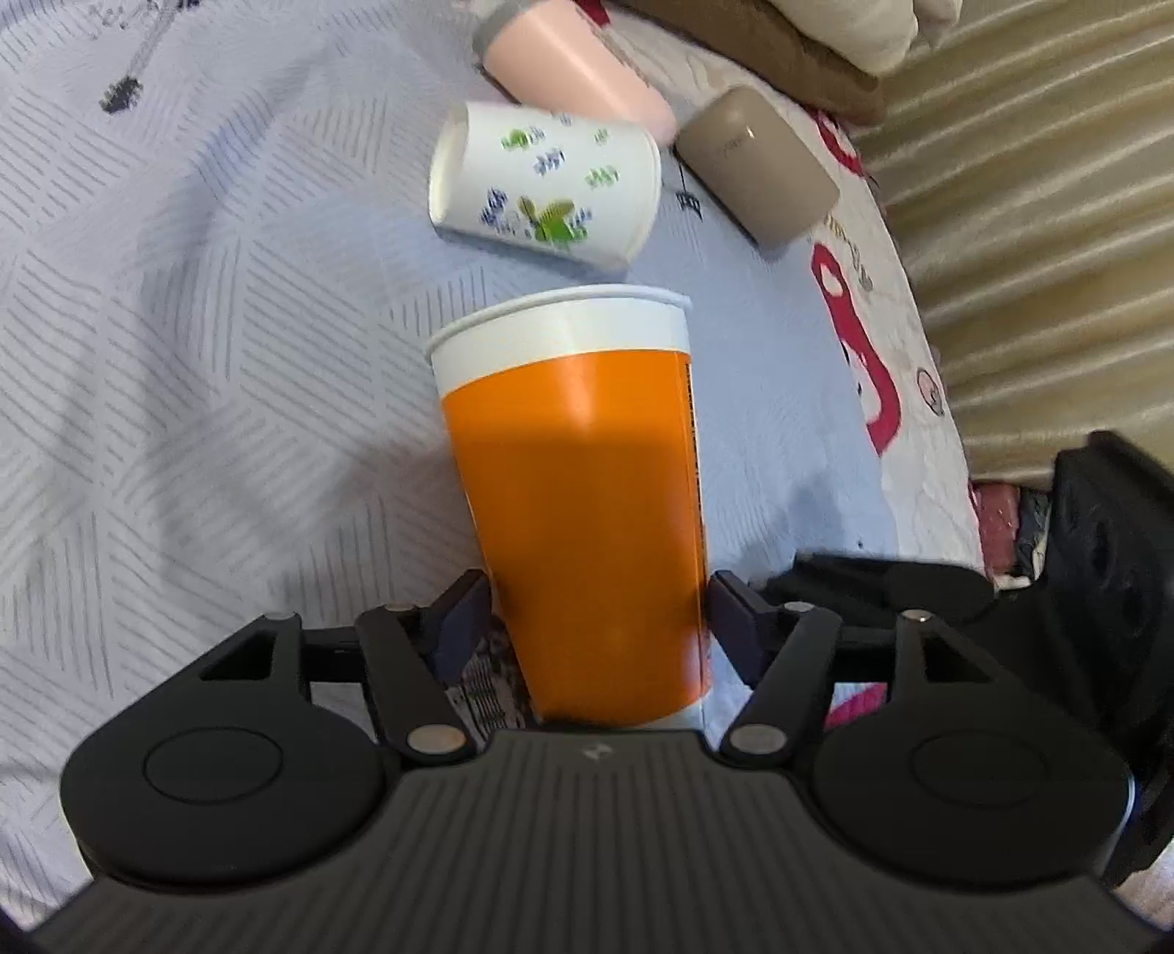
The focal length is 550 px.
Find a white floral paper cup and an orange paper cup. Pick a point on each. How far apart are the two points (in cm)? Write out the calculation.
White floral paper cup: pixel (543, 183), depth ≈ 18.1 cm
Orange paper cup: pixel (579, 500), depth ≈ 13.8 cm
Gap in the image plane ≈ 11.1 cm
Depth gap = 18.1 − 13.8 = 4.3 cm
Distance = √(gap in the image plane² + depth gap²) = √(11.1² + 4.3²) = 11.9 cm
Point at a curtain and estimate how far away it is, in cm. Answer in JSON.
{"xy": [1028, 219], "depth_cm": 70.4}
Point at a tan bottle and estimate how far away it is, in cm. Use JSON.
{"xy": [756, 161], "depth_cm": 30.5}
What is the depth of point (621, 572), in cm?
14.2
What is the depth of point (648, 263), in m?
0.282
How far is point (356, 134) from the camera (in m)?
0.189
